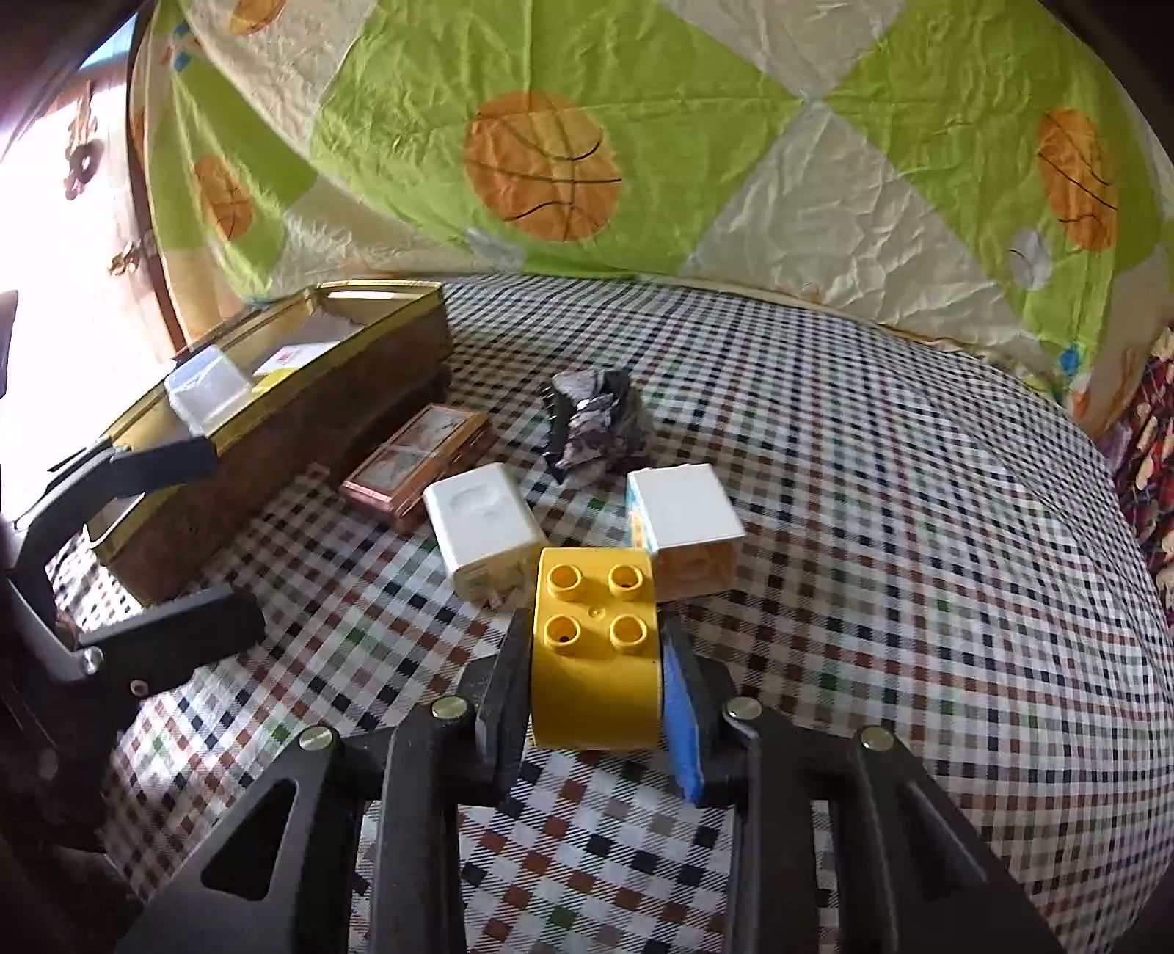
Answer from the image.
Along the camera's viewing axis, the yellow toy brick is 105 millimetres out.
Measured across, the yellow toy brick comes to 30 millimetres.
The actual distance between the yellow toy brick at x=596, y=637 and the checked bedsheet at x=943, y=577 is close to 167 millimetres.
